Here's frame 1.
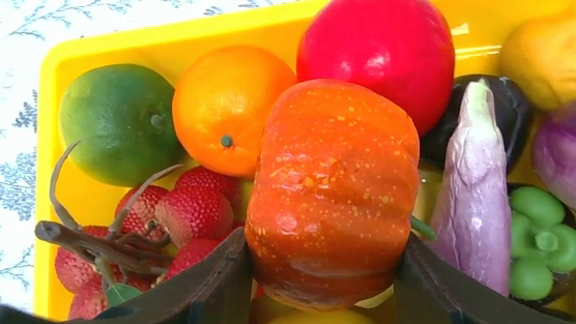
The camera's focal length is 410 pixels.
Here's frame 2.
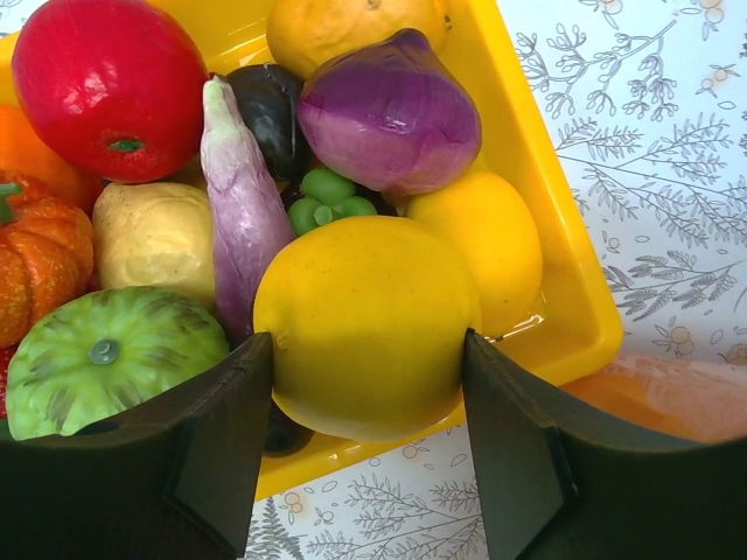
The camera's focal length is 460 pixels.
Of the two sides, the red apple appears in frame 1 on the right.
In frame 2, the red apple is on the left.
